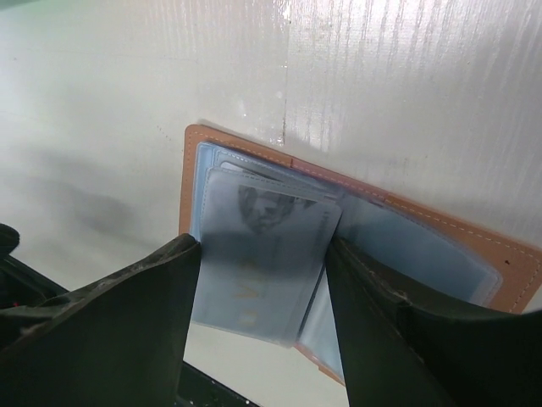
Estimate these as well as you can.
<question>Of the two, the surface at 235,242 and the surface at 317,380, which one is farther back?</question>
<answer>Between the surface at 235,242 and the surface at 317,380, the more distant from the lens is the surface at 317,380.</answer>
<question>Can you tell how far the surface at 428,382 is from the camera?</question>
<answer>The distance between the lens and the surface at 428,382 is 6.1 centimeters.</answer>
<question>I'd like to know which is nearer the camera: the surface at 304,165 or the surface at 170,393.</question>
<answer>Of the surface at 170,393 and the surface at 304,165, the one nearer the lens is the surface at 170,393.</answer>
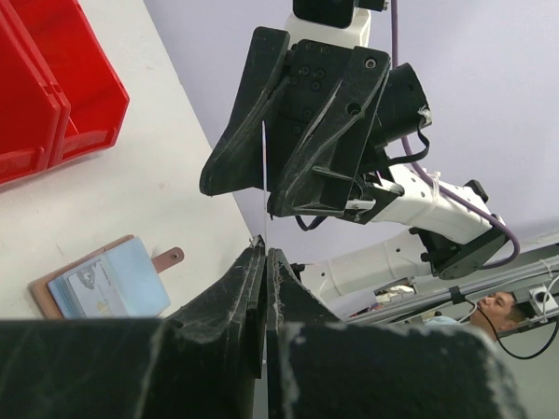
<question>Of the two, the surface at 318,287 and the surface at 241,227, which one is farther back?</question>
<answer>Between the surface at 318,287 and the surface at 241,227, the more distant from the lens is the surface at 241,227.</answer>
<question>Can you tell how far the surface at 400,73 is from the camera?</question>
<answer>The distance between the lens and the surface at 400,73 is 27.9 centimeters.</answer>
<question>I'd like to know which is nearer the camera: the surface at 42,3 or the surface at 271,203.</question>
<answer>Of the surface at 271,203 and the surface at 42,3, the one nearer the lens is the surface at 271,203.</answer>
